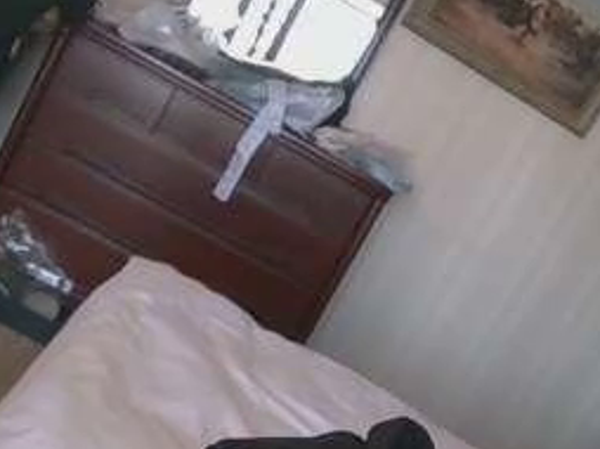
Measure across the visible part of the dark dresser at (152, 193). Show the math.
True span ≈ 113.7 cm
Edge pixels: (19, 119), (331, 292)
Span in pixels = sqrt((331 - 19)^2 + (292 - 119)^2) = 357 px
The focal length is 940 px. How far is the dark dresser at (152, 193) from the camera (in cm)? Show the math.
Depth = focal length * true span / span in pixels = 940 * 113.7 / 357 = 299.4 cm
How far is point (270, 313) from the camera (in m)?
3.106
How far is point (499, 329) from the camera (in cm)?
368.0
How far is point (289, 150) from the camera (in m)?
2.986
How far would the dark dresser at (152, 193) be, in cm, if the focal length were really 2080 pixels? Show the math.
Depth = focal length * true span / span in pixels = 2080 * 113.7 / 357 = 662.5 cm
